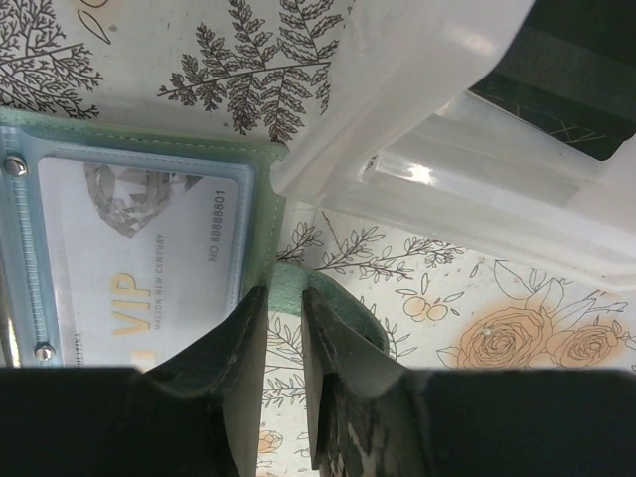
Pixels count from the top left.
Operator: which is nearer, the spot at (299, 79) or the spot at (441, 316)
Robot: spot at (299, 79)
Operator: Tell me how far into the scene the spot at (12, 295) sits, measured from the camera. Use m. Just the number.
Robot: 0.129
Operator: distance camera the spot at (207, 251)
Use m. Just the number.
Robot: 0.133
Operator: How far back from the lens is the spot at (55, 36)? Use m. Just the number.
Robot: 0.105
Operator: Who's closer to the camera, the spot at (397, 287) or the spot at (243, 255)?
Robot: spot at (243, 255)
